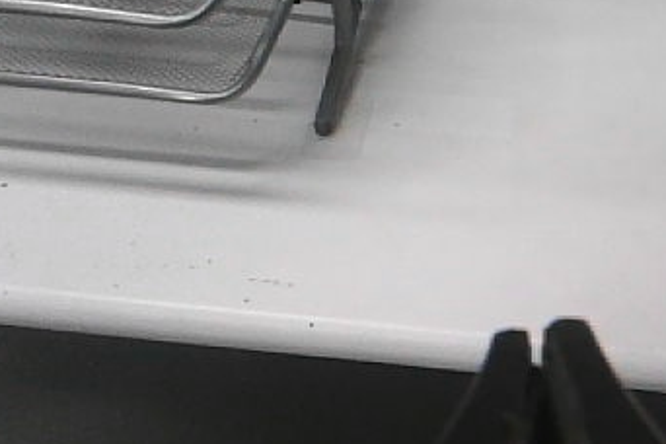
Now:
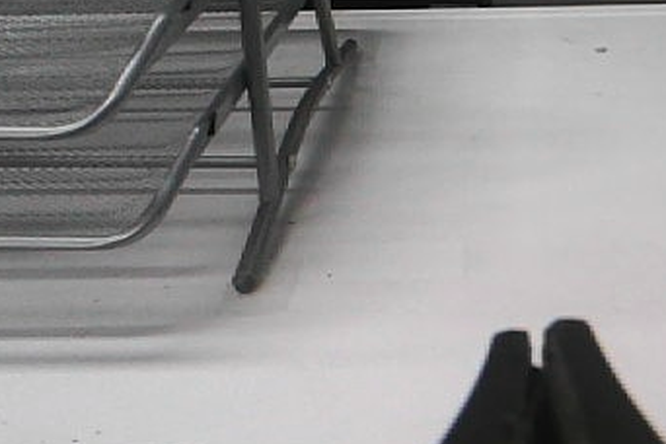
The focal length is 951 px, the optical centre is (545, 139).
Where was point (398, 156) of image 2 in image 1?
out of view
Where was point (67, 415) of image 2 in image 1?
[183, 241]
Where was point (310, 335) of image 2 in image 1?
[380, 186]
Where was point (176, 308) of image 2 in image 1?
[265, 144]
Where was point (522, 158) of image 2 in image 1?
[575, 8]
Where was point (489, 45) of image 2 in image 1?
out of view
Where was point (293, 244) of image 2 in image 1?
[363, 85]
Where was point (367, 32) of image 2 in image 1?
out of view
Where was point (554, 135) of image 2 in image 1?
out of view
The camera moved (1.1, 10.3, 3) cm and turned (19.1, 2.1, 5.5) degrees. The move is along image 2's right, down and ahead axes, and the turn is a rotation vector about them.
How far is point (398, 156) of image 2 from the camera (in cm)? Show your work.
In image 1: out of view, so can't triangulate
Estimated depth ≈ 55.5 cm
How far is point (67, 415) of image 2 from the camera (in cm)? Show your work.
In image 1: (183, 241)
Lens distortion: small
With the camera's turn undone = (183, 241) rotated by (-19.1, -2.1, -5.5) degrees = (130, 634)
Shift in y = 634 - 415 = 219 px
Pixels from centre = 634 - 139 = 495 px
Depth = (focal length × move down - pixels from centre × move ahead) / shift = (951 × 10.3 - 495 × 3) / 219 = (9795.3 - 1485) / 219 = 8310.3 / 219 = 37.9 cm
